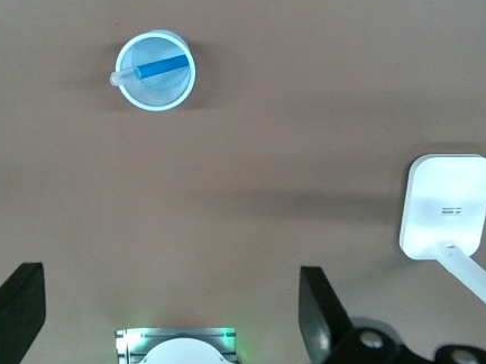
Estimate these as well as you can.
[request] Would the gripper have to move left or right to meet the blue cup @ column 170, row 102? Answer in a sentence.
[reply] Horizontally, the blue cup @ column 170, row 102 is offset from the gripper to the left.
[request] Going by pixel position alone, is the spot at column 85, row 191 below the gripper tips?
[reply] No.
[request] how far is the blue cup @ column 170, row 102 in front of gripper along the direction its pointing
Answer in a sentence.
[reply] Along the tool axis, the blue cup @ column 170, row 102 sits beyond the tool tip by 35.9 centimetres.
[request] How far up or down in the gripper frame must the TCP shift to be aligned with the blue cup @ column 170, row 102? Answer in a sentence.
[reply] From the hand camera's perspective, the blue cup @ column 170, row 102 is offset from the gripper centerline by 3.7 centimetres up.
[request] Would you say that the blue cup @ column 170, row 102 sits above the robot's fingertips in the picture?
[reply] Yes.
